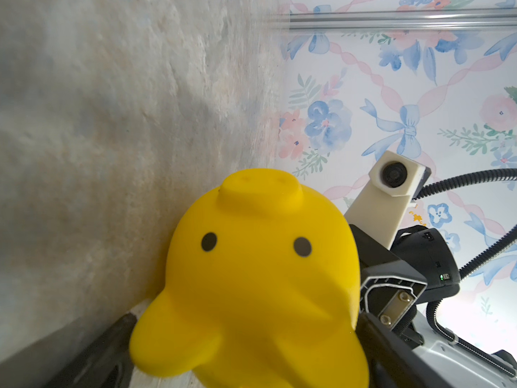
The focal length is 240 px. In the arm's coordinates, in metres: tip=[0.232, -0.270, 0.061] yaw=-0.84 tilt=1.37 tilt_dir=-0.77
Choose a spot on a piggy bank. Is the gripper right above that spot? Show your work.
Piggy bank: pixel (250, 318)
Going straight down, the gripper lands at: (138, 301)
Offset right in the picture ≈ -0.017 m (measured in the arm's xy plane; from this camera angle, the point appears right of the landing spot)
Offset up in the picture ≈ 0.022 m (measured in the arm's xy plane; from this camera angle, the point appears below the landing spot)
Picture right, in the arm's axes = (cos(yaw), sin(yaw)) = (cos(-0.84), sin(-0.84)) = (0.667, -0.745)
Picture up, in the arm's axes = (-sin(yaw), cos(yaw)) = (0.745, 0.667)
Move = offset right × picture right + offset up × picture up = -0.017 × (0.667, -0.745) + 0.022 × (0.745, 0.667) = (0.005, 0.027) m
New position = tip + move = (0.232, -0.270) + (0.005, 0.027) = (0.237, -0.243) m
Length of the move = √(0.005² + 0.027²) = 0.027 m
Lined up (within 0.02 m)? 0.027 ≥ 0.02, so no
